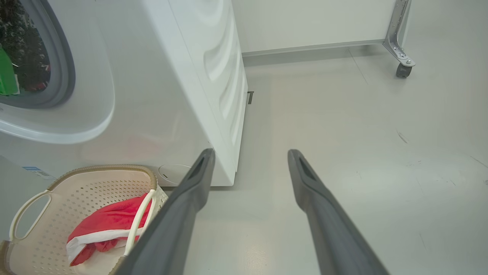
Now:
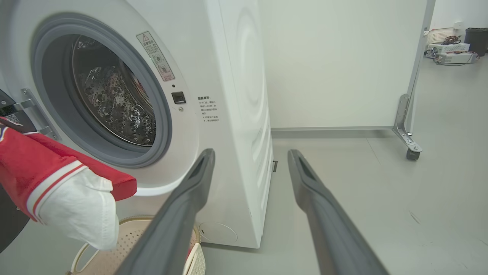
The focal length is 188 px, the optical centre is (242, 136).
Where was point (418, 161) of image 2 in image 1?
[409, 77]
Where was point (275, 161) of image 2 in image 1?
[250, 91]
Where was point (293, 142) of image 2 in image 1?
[270, 69]
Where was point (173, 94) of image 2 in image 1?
out of view
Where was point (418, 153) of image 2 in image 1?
[409, 68]
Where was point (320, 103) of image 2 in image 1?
[302, 13]
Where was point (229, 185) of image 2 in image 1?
[176, 115]
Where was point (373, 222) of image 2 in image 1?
[358, 146]
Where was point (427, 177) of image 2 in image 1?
[417, 94]
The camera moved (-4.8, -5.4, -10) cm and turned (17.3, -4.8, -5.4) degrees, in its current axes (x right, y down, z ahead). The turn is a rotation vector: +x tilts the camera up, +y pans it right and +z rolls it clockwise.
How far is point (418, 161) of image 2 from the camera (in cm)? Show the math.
Same point in image 1: (409, 77)
Lens distortion: too large to triangulate
Depth ≈ 69.4 cm
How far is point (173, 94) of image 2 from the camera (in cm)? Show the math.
Same point in image 1: out of view, so can't triangulate
Depth ≈ 31.1 cm
